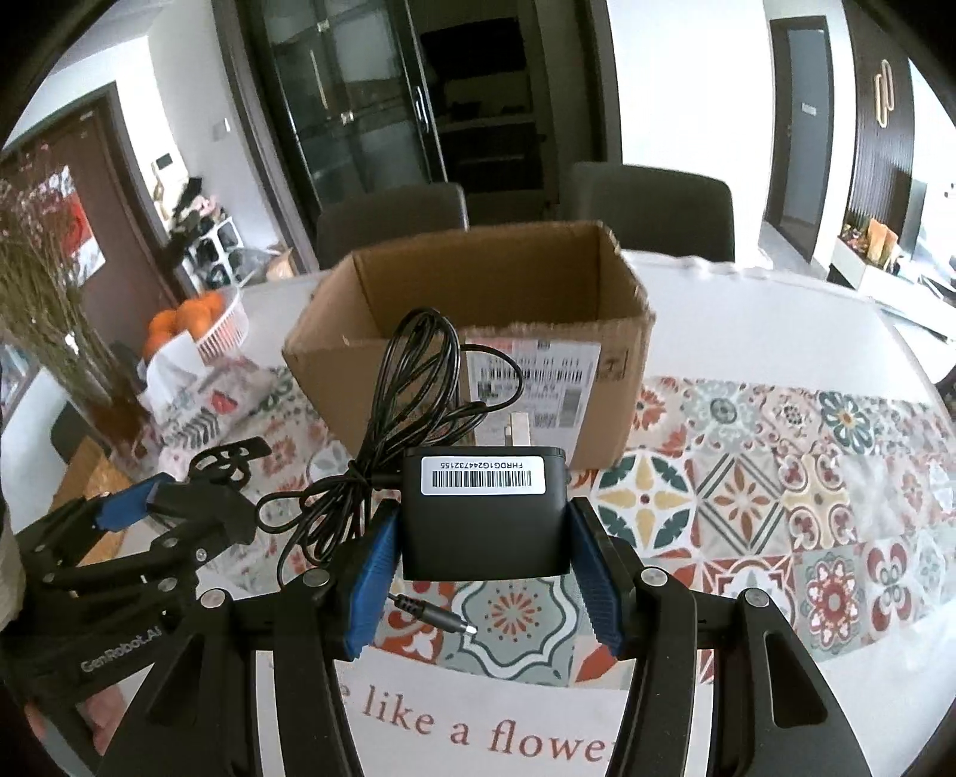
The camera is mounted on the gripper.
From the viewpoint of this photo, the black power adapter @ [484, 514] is 10.5 cm away.
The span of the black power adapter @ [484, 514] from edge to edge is 4.9 cm.
